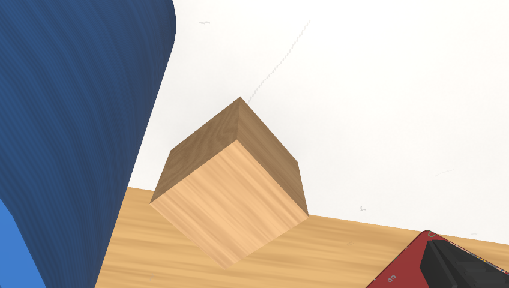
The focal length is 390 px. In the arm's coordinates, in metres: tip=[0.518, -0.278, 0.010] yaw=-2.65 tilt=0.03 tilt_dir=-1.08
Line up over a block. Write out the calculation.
Block: pixel (231, 186)
Going straight down, the gripper lands at: (242, 235)
Error right in the image ~ -0.003 m
Error up in the image ~ 0.018 m
Image right, in the arm's axes = (cos(yaw), sin(yaw)) = (cos(-2.65), sin(-2.65)) = (-0.882, -0.472)
Image up, in the arm's axes = (-sin(yaw), cos(yaw)) = (0.472, -0.882)
Move = error right * image right + error up * image up = -0.003 * (-0.882, -0.472) + 0.018 * (0.472, -0.882) = (0.011, -0.014) m
Goal = tip + move = (0.518, -0.278) + (0.011, -0.014) = (0.529, -0.292) m
Distance to move = sqrt(0.011**2 + (-0.014)**2) = 0.018 m
Already lined up (within 0.02 m)? 0.018 < 0.02, so yes
